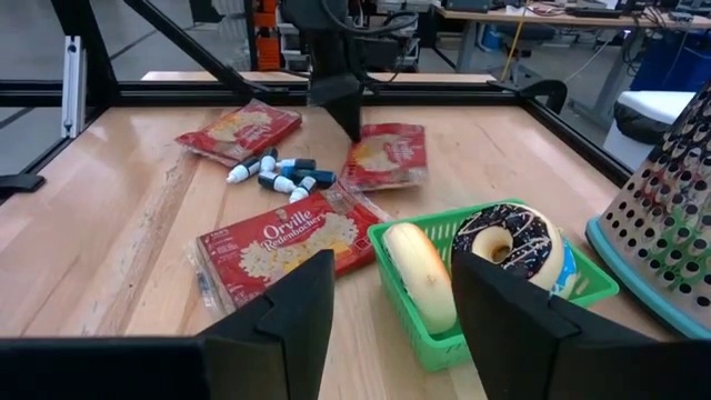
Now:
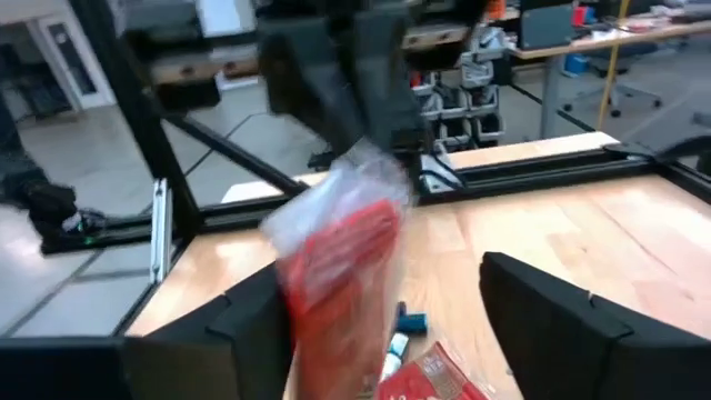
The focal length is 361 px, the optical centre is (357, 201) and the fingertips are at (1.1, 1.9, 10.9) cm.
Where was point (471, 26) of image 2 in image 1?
out of view
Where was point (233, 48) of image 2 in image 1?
out of view
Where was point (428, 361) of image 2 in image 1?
[330, 193]
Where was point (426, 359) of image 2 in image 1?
[328, 191]
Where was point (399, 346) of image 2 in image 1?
[307, 183]
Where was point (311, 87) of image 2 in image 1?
out of view
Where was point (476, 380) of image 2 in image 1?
[363, 201]
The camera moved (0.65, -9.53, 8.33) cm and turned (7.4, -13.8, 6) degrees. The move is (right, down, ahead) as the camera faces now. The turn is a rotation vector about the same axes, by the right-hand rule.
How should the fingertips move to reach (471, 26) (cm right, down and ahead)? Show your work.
Same point in image 1: out of view, so can't triangulate
Depth: about 20.6 cm
Right of the camera = (x - centre x) * depth / focal length = (471 - 357) * 20.6 / 361 = 6.5 cm
Down from the camera = (y - centre y) * depth / focal length = (26 - 201) * 20.6 / 361 = -10.0 cm
From the fingertips = (right, down, depth) - fingertips = (6.5, -10.0, 20.6) - (1.1, 1.9, 10.9) = (5.4, -11.9, 9.7) cm
Between the fingers? no
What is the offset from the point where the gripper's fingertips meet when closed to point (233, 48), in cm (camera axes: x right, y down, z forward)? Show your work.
Same point in image 1: out of view, so can't triangulate
Depth: about 17.4 cm
Right of the camera = (x - centre x) * depth / focal length = (233 - 357) * 17.4 / 361 = -6.0 cm
Down from the camera = (y - centre y) * depth / focal length = (48 - 201) * 17.4 / 361 = -7.4 cm
From the fingertips = (right, down, depth) - fingertips = (-6.0, -7.4, 17.4) - (1.1, 1.9, 10.9) = (-7.1, -9.3, 6.5) cm
Between the fingers? no
